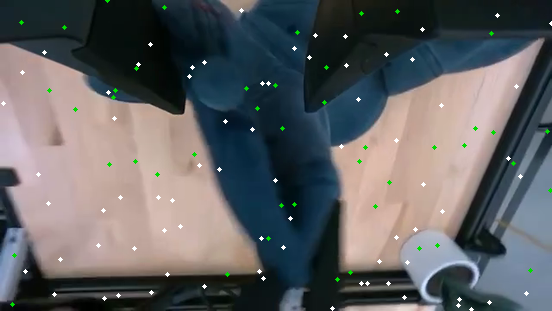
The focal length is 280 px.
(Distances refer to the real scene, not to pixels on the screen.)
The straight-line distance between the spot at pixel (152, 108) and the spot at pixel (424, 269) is 19.0 in.
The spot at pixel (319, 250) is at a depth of 4.0 in.
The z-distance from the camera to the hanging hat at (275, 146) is 4.5 in.
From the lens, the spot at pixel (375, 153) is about 16.4 in away.
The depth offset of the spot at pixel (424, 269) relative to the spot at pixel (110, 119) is 3.5 in.
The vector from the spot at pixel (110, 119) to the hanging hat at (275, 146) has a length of 13.0 in.
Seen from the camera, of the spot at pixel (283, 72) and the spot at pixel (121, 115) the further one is the spot at pixel (121, 115).
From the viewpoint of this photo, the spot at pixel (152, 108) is 14.2 in away.
